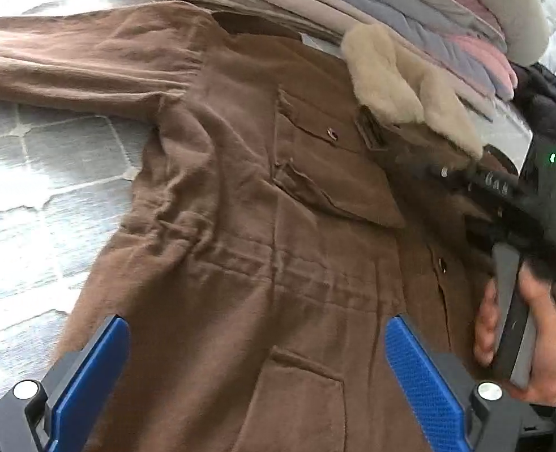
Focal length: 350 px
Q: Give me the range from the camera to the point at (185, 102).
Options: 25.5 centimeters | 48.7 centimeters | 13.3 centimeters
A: 25.5 centimeters
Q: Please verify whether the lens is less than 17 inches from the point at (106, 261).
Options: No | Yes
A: Yes
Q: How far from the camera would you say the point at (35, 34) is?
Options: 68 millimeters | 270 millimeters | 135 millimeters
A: 270 millimeters
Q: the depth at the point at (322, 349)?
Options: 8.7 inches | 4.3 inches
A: 8.7 inches
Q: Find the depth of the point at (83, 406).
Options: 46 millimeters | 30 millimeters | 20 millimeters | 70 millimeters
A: 70 millimeters
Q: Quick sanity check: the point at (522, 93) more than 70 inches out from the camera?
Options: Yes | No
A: No
